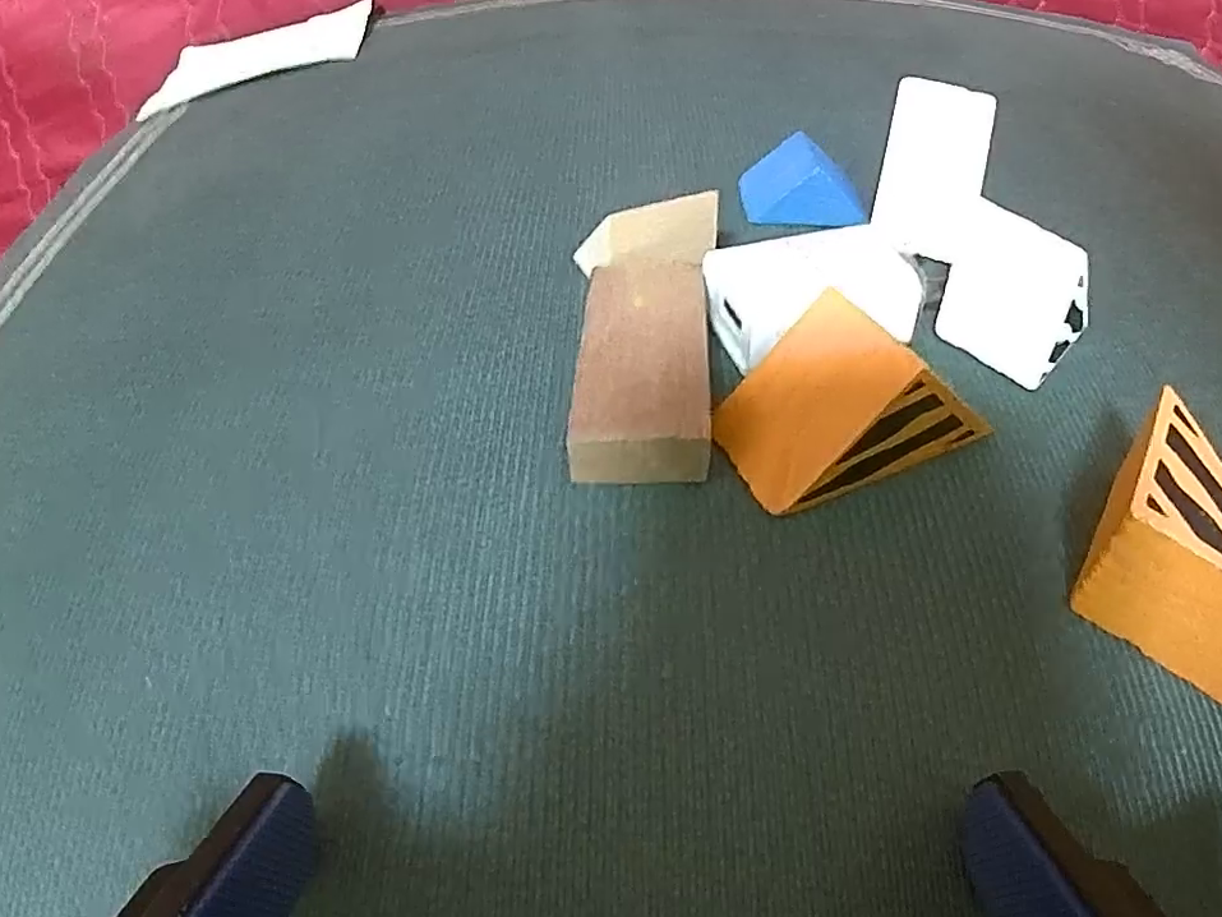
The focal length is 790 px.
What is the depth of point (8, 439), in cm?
18.2
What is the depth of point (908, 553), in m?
0.14
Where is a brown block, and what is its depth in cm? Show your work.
Position in the image: (641, 369)
Endpoints: (576, 371), (708, 371)
Size in the image = 708 - 576 = 132 px
Actual size ≈ 2.6 cm
Distance from the camera = focal length · actual size / size in the image = 790 · 2.6 / 132 = 15.6 cm
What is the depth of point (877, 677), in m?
0.13
